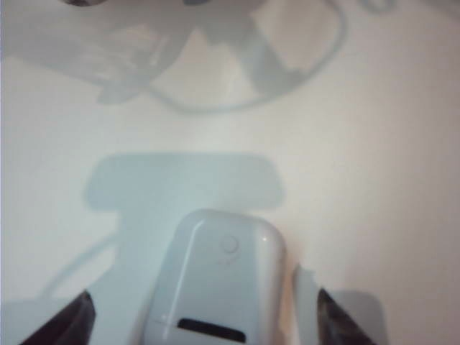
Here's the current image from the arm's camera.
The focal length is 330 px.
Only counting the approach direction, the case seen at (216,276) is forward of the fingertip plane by fourteen millimetres.
